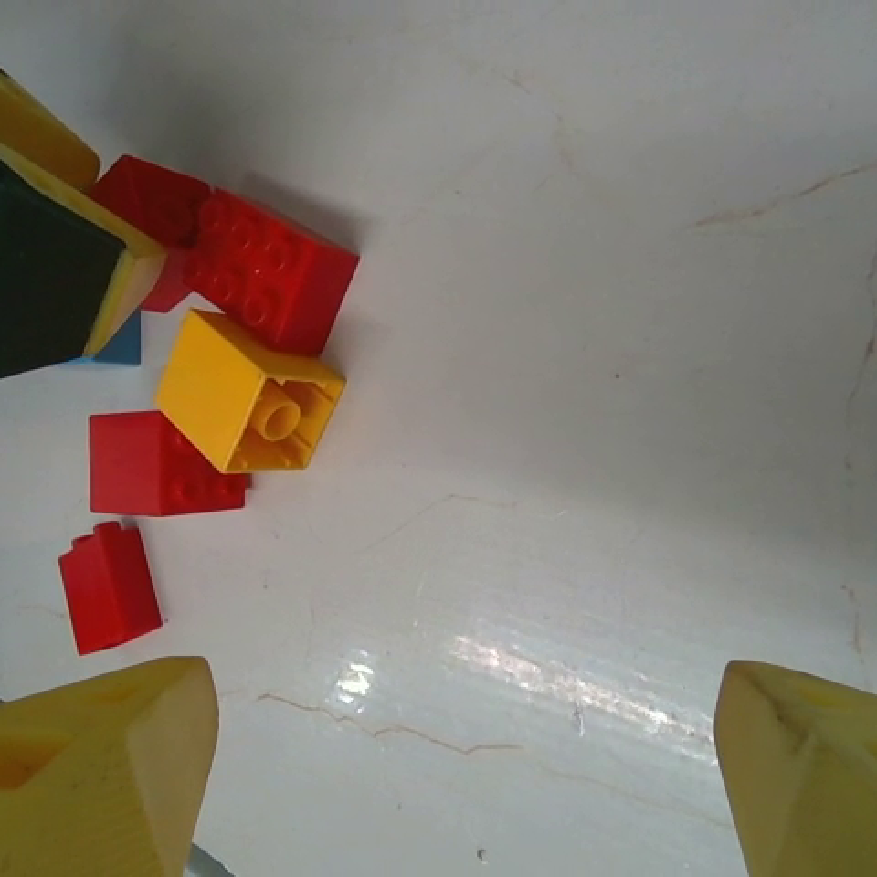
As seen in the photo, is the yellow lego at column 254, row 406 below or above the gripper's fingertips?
above
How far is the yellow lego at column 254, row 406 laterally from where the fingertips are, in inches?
left 2.2 in
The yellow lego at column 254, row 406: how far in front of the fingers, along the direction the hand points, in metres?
0.104 m
